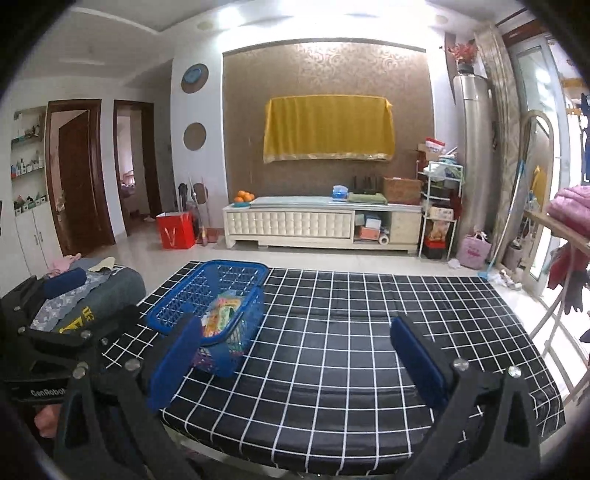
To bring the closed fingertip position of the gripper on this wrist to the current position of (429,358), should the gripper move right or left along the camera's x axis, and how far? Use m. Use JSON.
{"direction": "right", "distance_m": 0.055}

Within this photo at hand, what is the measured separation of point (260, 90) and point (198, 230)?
154.6 centimetres

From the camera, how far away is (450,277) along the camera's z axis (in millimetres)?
628

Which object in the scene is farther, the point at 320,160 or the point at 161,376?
the point at 320,160

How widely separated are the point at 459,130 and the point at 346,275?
1.838 meters

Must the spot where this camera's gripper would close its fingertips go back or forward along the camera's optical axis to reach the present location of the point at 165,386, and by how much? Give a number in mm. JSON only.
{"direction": "back", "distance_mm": 62}

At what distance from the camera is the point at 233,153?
204.3cm

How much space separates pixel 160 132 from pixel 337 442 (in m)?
3.692

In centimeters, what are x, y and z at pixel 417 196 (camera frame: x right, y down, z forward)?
(99.3, -43.9, 162.0)

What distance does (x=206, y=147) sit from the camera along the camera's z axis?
2.002 metres

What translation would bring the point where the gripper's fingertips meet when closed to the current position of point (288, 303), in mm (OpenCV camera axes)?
(-20, 99, 444)

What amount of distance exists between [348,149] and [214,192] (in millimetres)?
1379

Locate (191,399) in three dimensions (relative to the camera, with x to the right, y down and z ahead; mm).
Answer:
(-178, 254, 296)

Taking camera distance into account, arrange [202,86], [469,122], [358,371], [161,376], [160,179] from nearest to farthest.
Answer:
[161,376]
[358,371]
[469,122]
[202,86]
[160,179]

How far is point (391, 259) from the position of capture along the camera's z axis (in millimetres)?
1751

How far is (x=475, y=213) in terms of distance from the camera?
1432mm

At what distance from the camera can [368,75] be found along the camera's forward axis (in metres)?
1.575

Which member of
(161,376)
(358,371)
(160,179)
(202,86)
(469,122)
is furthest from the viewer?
(160,179)

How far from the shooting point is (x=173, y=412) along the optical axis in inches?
10.30

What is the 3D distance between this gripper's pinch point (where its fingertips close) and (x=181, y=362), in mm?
71

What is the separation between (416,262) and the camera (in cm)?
165.8

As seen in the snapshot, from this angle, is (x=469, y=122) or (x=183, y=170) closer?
(x=469, y=122)

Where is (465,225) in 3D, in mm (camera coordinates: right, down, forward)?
(1412, -209, 1488)

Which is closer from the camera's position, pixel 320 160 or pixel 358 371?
pixel 358 371

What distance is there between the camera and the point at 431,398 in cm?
6.6

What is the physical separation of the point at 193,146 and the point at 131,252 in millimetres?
1311

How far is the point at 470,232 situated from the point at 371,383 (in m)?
1.791
